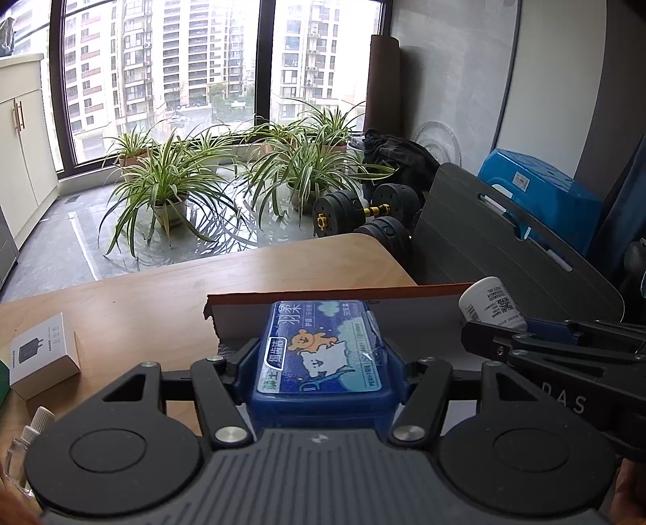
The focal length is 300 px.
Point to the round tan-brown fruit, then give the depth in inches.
No round tan-brown fruit in view, so I can't say.
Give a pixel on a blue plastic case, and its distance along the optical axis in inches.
[325, 355], 5 inches
